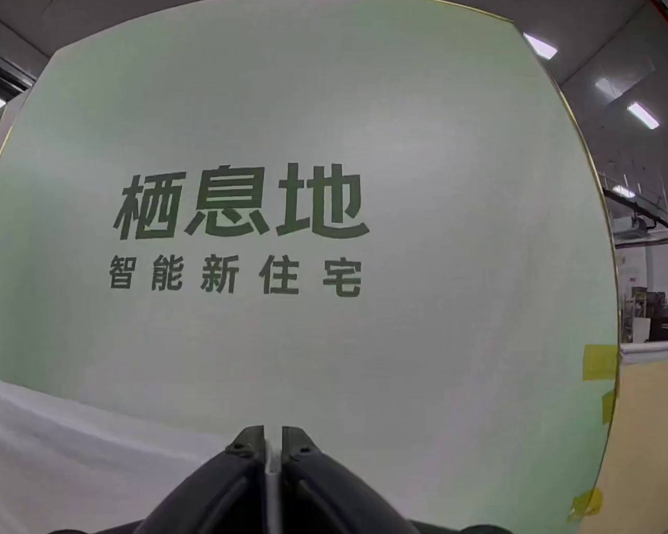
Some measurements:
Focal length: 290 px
Operator: Say the depth of the surface at (491, 481). I need it in millimetres. Just the number.
Robot: 263
Operator: What's the range from the camera to the surface at (455, 289)? I need it in millimetres. Just the number.
Robot: 312
Operator: From where this photo was taken, how far away is the surface at (169, 251)? I need it in millimetres. Just the number.
Robot: 297
